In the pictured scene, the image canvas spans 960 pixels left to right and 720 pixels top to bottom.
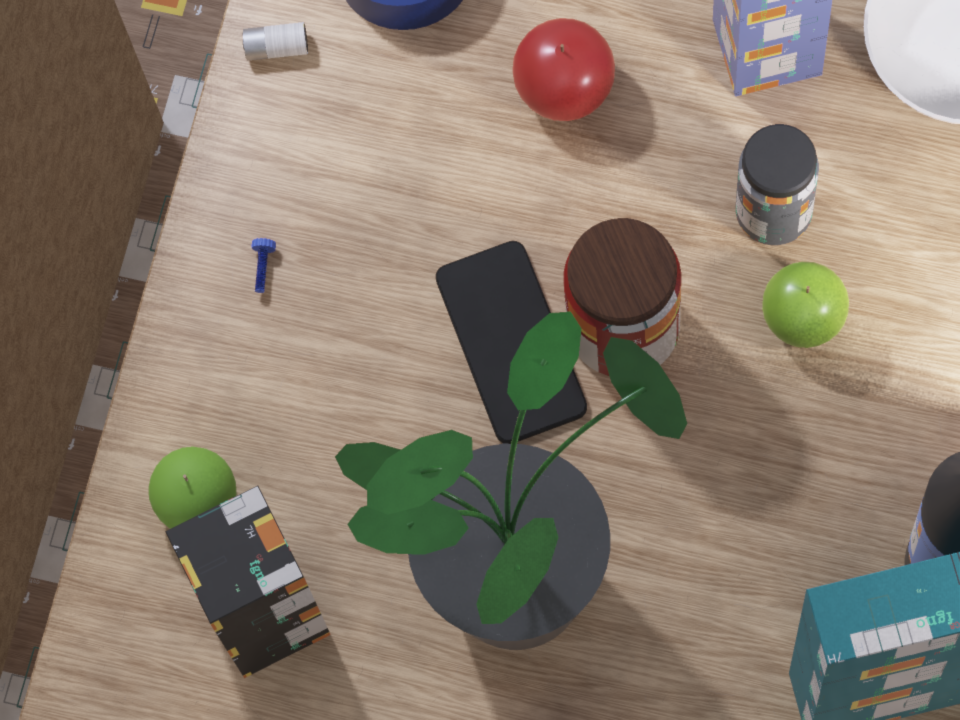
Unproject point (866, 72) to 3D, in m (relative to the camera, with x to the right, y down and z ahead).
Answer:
(0.310, -0.230, 2.448)

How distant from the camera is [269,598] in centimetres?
215.9

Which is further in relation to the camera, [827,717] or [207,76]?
[207,76]

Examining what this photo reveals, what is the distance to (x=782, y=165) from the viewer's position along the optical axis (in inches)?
90.65

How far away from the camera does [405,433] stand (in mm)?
2378

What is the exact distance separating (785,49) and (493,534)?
0.464 metres

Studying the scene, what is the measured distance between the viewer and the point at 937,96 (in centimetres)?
243.0

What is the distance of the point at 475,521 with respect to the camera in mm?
2216

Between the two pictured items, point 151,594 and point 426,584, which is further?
point 151,594

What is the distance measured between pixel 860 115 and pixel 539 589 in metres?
0.505

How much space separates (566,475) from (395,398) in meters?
0.215

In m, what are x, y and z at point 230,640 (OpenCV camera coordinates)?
(-0.180, 0.203, 2.210)

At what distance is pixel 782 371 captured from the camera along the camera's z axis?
237.6 centimetres

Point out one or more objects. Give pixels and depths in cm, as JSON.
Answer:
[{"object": "box", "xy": [248, 582], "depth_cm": 215.2}, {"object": "bolt", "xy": [263, 252], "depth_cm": 241.6}]

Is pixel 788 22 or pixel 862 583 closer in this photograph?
pixel 862 583

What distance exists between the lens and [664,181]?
2429 millimetres

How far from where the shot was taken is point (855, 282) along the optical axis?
239.5 centimetres

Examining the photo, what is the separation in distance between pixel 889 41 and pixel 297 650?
676 mm
